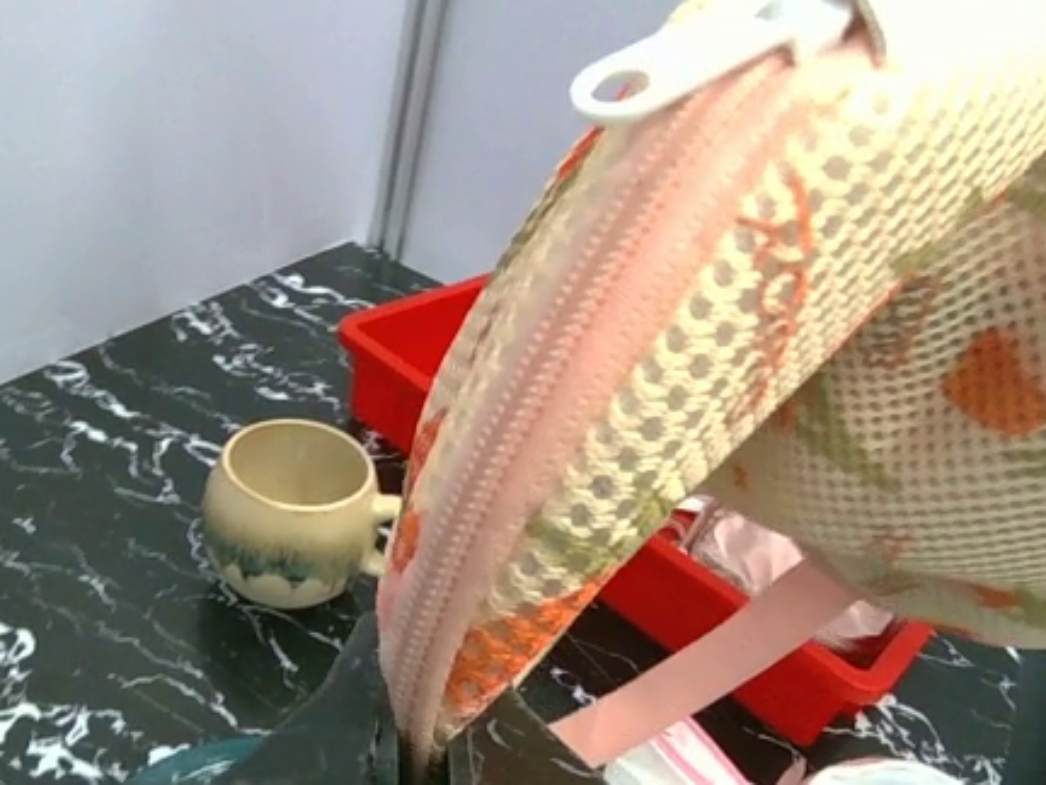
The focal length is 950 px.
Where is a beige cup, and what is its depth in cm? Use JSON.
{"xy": [306, 480], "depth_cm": 57.5}
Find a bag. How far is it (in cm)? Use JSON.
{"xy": [865, 282], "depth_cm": 9.4}
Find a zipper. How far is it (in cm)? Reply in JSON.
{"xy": [698, 141], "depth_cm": 8.6}
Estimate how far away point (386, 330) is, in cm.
71.2
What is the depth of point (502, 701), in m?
0.108
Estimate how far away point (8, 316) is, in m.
0.661
